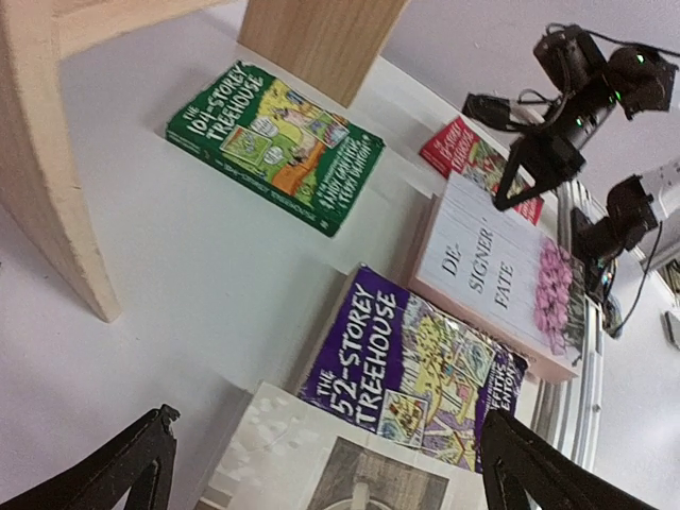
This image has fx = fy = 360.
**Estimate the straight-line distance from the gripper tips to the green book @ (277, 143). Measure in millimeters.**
299 millimeters

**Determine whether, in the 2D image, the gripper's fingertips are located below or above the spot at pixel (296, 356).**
Below

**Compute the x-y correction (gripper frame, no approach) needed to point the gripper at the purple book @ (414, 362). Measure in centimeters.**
Right: 6.8 centimeters; down: 11.3 centimeters

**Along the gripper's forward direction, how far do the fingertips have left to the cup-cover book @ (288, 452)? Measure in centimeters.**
6.0 centimeters

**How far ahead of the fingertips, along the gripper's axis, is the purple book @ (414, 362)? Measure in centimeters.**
15.0 centimeters

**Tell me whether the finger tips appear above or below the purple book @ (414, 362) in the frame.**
Below

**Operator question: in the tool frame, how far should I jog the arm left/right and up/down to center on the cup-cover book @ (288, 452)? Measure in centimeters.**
Left: 2.5 centimeters; down: 10.2 centimeters

